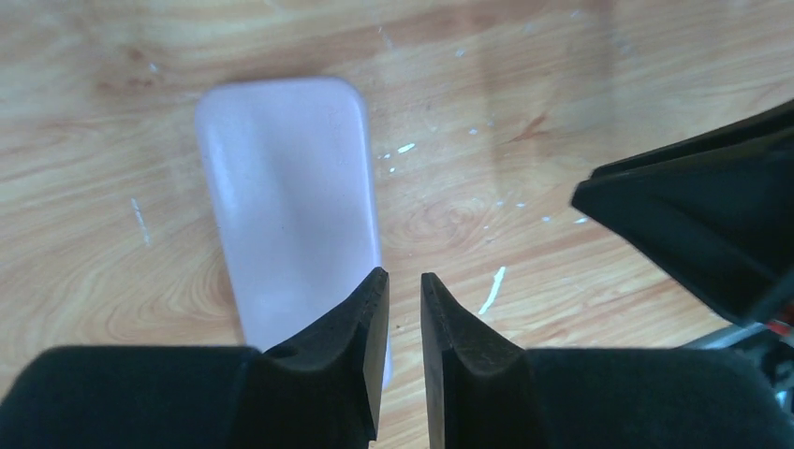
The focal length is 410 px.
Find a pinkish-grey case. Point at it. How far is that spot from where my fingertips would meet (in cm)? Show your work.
Where the fingertips would meet: pixel (402, 279), depth ~ 14.9 cm
Pinkish-grey case: pixel (282, 135), depth ~ 16.3 cm
Forward = object depth - fingertip depth = 16.3 - 14.9 = 1.4 cm
Right of the fingertips ~ -4.9 cm
Down from the fingertips ~ -5.6 cm
Straight-line distance = sqrt(forward**2 + right**2 + down**2) = sqrt(1.4**2 + (-4.9)**2 + (-5.6)**2) = 7.6 cm
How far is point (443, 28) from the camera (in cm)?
19.8
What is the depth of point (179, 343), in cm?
20.9
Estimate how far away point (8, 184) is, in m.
0.17
